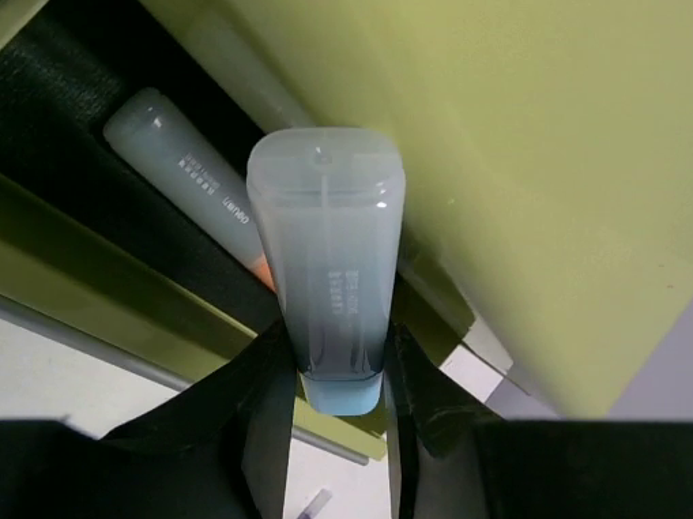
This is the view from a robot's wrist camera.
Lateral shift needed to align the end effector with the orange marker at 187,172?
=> 53 mm to the left
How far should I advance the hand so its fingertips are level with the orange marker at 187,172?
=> 57 mm
